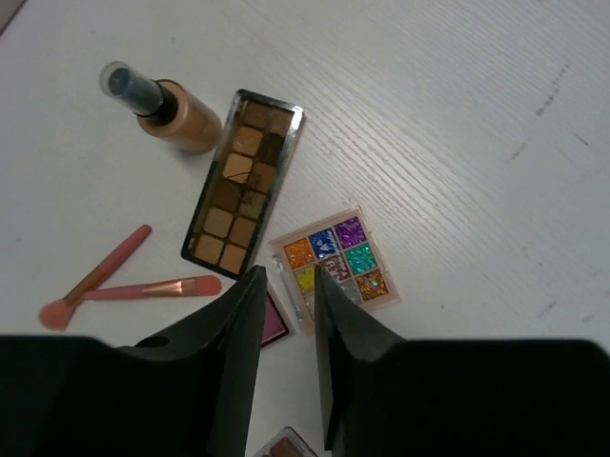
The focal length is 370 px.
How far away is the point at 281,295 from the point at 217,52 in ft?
0.612

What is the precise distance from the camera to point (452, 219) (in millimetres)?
249

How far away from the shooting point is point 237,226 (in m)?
0.269

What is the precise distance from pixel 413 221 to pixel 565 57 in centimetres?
14.3

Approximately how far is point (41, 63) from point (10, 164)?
8.7 centimetres

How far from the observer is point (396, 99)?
0.839ft

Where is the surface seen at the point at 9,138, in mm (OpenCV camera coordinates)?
(-248, -80, 308)

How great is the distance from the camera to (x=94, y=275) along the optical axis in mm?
288

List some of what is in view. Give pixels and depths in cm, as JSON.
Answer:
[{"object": "multicolour palette", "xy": [333, 259], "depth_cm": 25.7}, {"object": "brown-toned palette", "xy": [242, 182], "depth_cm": 26.8}, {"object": "upright beige bottle", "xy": [176, 114], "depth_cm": 22.6}]

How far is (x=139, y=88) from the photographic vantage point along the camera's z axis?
19.4cm

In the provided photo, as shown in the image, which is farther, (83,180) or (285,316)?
(83,180)

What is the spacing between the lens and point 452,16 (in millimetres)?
250

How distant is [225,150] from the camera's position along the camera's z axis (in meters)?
0.270

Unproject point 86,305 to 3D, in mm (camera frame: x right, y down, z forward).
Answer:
(-174, 57, 294)

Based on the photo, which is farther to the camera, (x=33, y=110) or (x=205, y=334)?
(x=33, y=110)

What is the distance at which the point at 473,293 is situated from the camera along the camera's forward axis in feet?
0.808

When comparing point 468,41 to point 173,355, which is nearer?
point 173,355

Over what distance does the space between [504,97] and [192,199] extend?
0.751 ft
